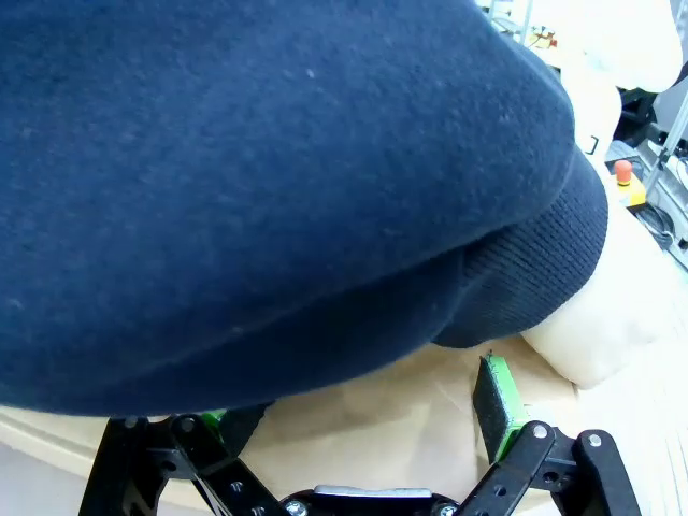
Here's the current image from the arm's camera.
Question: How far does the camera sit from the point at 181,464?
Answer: Estimated at 9.2 centimeters.

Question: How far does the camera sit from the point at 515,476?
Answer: Estimated at 7.9 centimeters.

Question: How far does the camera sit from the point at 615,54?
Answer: Estimated at 35.7 centimeters.

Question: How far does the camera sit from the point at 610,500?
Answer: Estimated at 6.3 centimeters.

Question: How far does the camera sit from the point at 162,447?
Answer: Estimated at 9.0 centimeters.

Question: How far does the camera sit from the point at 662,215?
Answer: Estimated at 60.3 centimeters.

